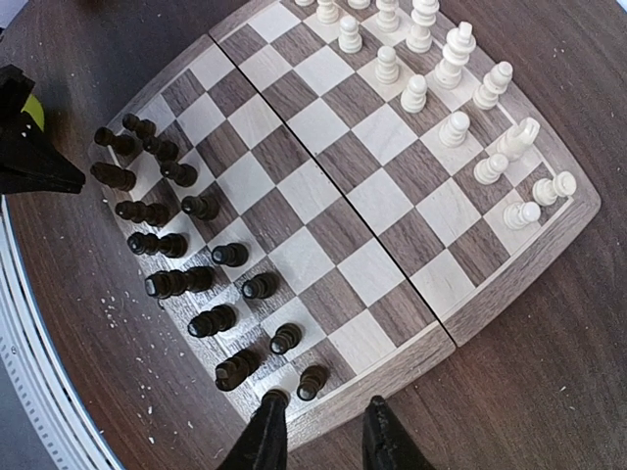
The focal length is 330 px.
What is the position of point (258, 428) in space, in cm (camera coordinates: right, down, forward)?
(-1.5, 4.9, 7.2)

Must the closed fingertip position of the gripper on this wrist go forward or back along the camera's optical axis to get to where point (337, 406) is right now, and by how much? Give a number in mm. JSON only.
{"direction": "forward", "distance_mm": 96}

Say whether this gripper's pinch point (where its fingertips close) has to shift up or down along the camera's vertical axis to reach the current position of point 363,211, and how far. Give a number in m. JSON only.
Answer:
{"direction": "up", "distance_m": 0.067}

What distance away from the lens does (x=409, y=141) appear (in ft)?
0.631

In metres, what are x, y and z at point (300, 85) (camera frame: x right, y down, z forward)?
(-0.012, -0.097, 0.205)

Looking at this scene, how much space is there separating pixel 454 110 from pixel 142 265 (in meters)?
0.237

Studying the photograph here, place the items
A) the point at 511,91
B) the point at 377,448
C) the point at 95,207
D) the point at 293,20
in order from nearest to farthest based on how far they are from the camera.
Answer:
the point at 377,448, the point at 511,91, the point at 293,20, the point at 95,207

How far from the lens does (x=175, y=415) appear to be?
23.1 centimetres

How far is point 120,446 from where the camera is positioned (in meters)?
0.239

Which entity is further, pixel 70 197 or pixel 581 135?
pixel 70 197

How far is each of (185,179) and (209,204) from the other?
26 mm

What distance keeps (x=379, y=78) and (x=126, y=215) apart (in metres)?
0.179

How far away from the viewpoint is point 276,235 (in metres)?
0.201

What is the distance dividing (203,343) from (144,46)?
279 millimetres

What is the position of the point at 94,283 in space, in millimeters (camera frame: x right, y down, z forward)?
(-201, 46, 251)

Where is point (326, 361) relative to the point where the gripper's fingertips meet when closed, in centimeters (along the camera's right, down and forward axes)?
(0.3, 2.4, 9.9)

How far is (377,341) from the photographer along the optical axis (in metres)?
0.188

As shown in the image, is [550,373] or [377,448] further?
[550,373]

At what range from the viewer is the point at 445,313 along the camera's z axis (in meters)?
0.182

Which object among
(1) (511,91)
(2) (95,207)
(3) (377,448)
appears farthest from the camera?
(2) (95,207)

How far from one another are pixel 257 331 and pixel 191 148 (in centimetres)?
13.1

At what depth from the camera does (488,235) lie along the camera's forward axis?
181mm

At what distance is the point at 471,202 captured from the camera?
18.4cm

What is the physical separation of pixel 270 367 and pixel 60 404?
0.910ft

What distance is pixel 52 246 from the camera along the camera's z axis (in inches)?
10.37

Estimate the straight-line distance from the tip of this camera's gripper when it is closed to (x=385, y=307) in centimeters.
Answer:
10.4

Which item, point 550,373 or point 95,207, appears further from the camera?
point 95,207
